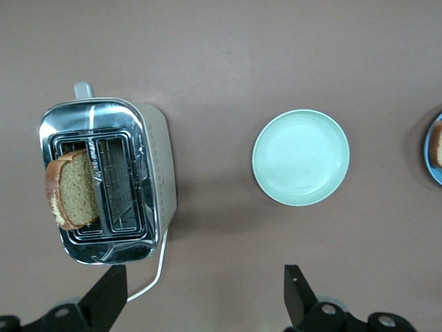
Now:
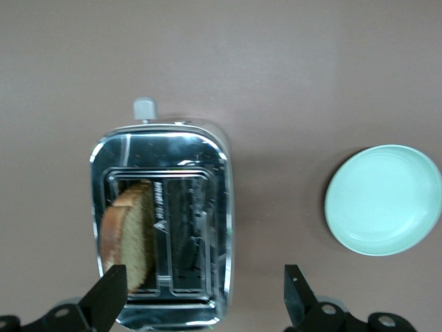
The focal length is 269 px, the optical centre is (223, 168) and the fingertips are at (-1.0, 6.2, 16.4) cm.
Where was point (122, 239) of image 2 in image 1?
[62, 181]
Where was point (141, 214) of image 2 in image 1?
[82, 168]
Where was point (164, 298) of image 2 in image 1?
[106, 235]
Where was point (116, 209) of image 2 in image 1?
[57, 161]
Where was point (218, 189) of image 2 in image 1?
[137, 144]
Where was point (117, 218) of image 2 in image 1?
[57, 166]
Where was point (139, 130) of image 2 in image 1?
[73, 103]
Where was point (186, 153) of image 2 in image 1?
[110, 118]
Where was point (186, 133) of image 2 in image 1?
[108, 103]
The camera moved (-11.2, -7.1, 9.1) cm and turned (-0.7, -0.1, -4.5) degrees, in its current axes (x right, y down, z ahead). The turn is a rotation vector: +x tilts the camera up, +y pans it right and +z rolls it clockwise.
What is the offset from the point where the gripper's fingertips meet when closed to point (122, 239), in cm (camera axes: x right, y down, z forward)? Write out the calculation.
Same point in image 1: (62, 181)
Lens distortion: small
With the camera's turn undone = (62, 181) rotated by (0.7, 0.1, 4.5) degrees = (62, 165)
Parallax in y = 165 - 239 = -74 px
Pixels from centre = 165 - 168 = -3 px
Depth = (focal length * move down - pixels from centre * move ahead) / parallax = (269 * (-7.1) - (-3) * 9.1) / (-74) = (-1909.9 - (-27.3)) / (-74) = -1882.6 / (-74) = 25.4 cm
Right of the camera = (x - centre x) * depth / focal length = (122 - 223) * 25.4 / 269 = -9.5 cm
Down from the camera = (y - centre y) * depth / focal length = (239 - 168) * 25.4 / 269 = 6.7 cm
From the fingertips = (right, down, depth) - fingertips = (-9.5, 6.7, 25.4) - (-1.0, 6.2, 16.4) = (-8.5, 0.5, 9.0) cm
Between the fingers? no
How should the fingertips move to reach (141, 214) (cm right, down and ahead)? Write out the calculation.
Same point in image 1: (82, 168)
Lens distortion: small
With the camera's turn undone = (82, 168) rotated by (0.7, 0.1, 4.5) degrees = (83, 154)
Parallax in y = 154 - 214 = -60 px
Pixels from centre = 154 - 168 = -14 px
Depth = (focal length * move down - pixels from centre * move ahead) / parallax = (269 * (-7.1) - (-14) * 9.1) / (-60) = (-1909.9 - (-127.4)) / (-60) = -1782.5 / (-60) = 29.7 cm
Right of the camera = (x - centre x) * depth / focal length = (141 - 223) * 29.7 / 269 = -9.1 cm
Down from the camera = (y - centre y) * depth / focal length = (214 - 168) * 29.7 / 269 = 5.1 cm
From the fingertips = (right, down, depth) - fingertips = (-9.1, 5.1, 29.7) - (-1.0, 6.2, 16.4) = (-8.1, -1.1, 13.3) cm
Between the fingers? no
